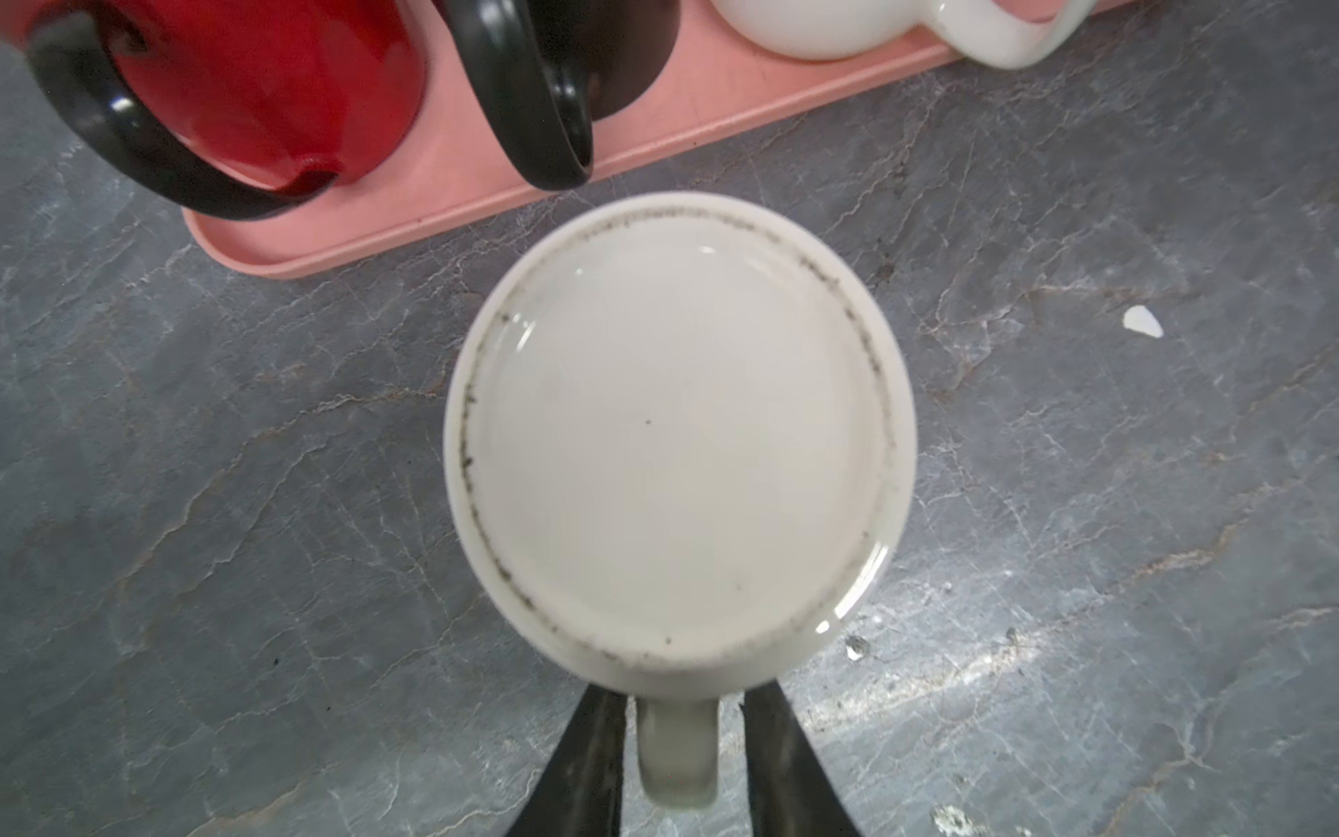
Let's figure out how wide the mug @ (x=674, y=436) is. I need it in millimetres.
77 mm.
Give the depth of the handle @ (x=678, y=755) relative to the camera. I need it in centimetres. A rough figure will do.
8 cm.
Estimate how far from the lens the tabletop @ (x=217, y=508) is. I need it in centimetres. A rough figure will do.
17 cm.
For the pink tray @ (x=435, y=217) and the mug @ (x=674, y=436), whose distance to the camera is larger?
The pink tray.
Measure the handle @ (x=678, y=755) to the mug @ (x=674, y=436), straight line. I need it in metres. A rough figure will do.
0.05 m.
